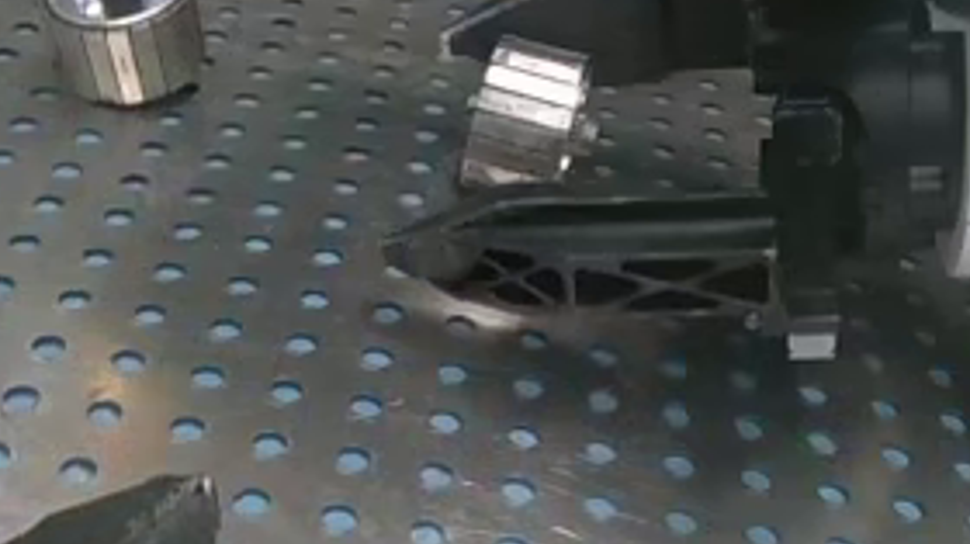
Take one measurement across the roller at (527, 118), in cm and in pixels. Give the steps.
Physical size ≈ 2.6 cm
Endpoints: (468, 111), (588, 127)
Apparent size = √((588 - 468)² + (127 - 111)²) = 121 px
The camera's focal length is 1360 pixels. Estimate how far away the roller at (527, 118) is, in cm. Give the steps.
Distance from the camera = focal length · physical size / apparent size = 1360 · 2.6 / 121 = 29.2 cm
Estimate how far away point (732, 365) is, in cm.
27.6
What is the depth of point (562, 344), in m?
0.272
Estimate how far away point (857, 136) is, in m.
0.238
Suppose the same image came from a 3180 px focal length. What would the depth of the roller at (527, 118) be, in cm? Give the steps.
Distance from the camera = focal length · physical size / apparent size = 3180 · 2.6 / 121 = 68.3 cm
